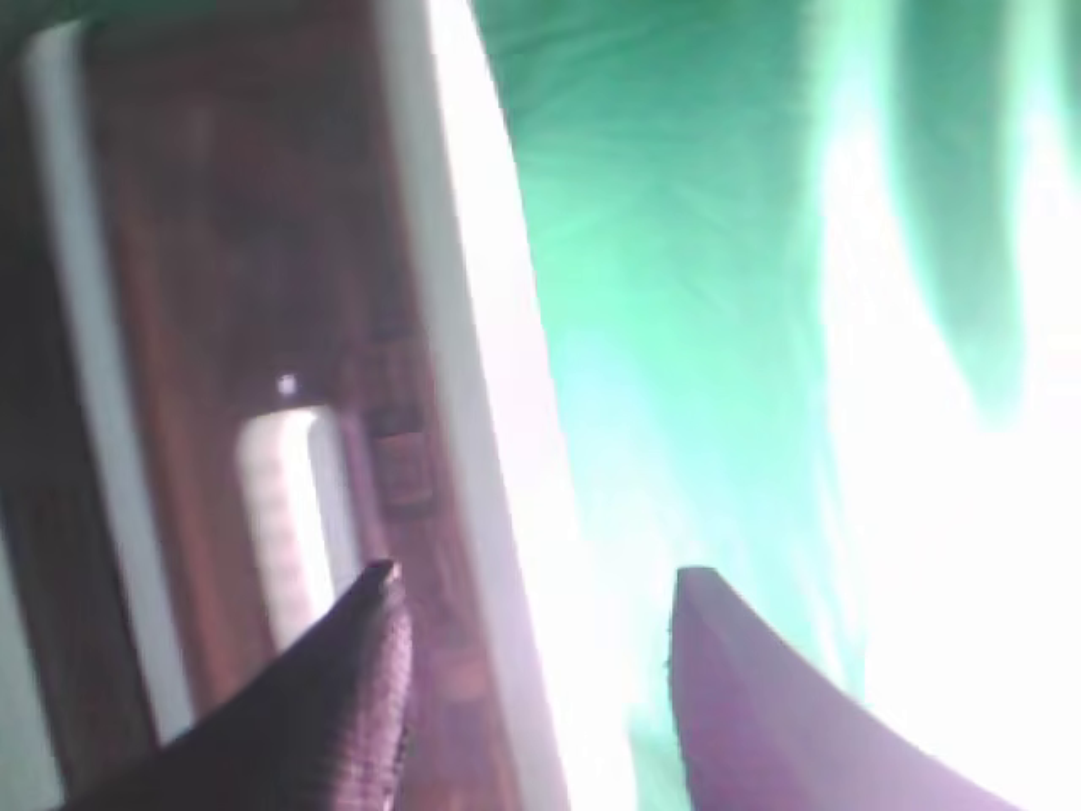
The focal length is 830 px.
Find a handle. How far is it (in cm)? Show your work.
Location: (286, 524)
Endpoints: (252, 535), (351, 516)
Size in the image = √((351 − 252)² + (535 − 516)²) = 101 px
True size ≈ 2.5 cm
Depth = focal length × true size ÷ size in the image = 830 × 2.5 ÷ 101 = 20.5 cm
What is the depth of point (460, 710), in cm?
21.5
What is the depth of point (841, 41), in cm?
39.5
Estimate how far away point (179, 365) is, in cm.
21.1
